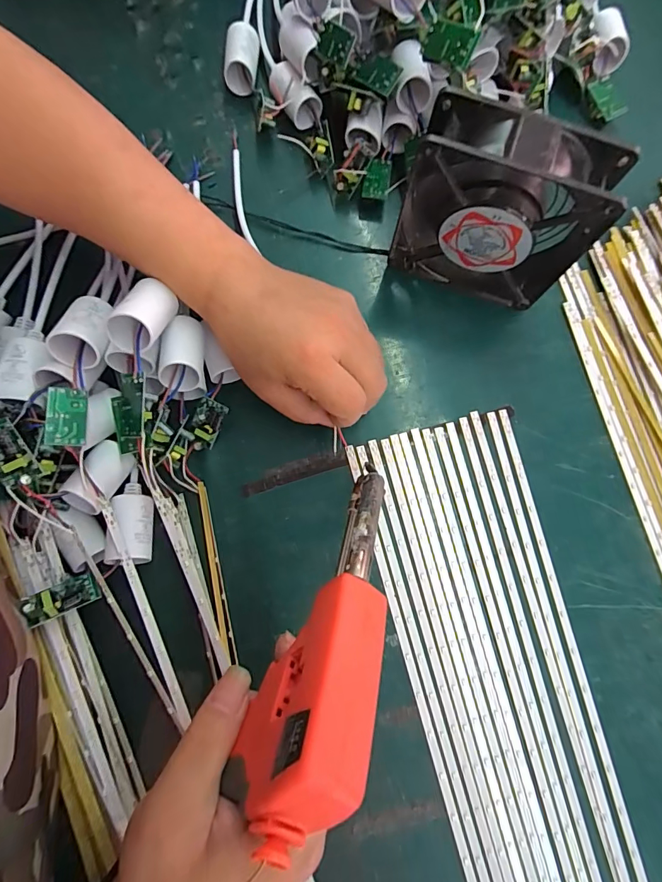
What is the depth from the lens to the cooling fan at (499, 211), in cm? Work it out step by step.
Edges: (419, 139), (626, 210)
Actual size across the line of sight ≈ 14.9 cm
Apparent size = √((626 − 419)² + (210 − 139)²) = 219 px
Focal length ≈ 420 px
Distance = focal length × actual size ÷ apparent size = 420 × 14.9 ÷ 219 = 28.6 cm
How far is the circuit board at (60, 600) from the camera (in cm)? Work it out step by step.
Edges: (21, 613), (96, 581)
Actual size across the line of sight ≈ 4.9 cm
Apparent size = √((96 − 21)² + (613 − 581)²) = 82 px
Distance = focal length × actual size ÷ apparent size = 420 × 4.9 ÷ 82 = 25.1 cm
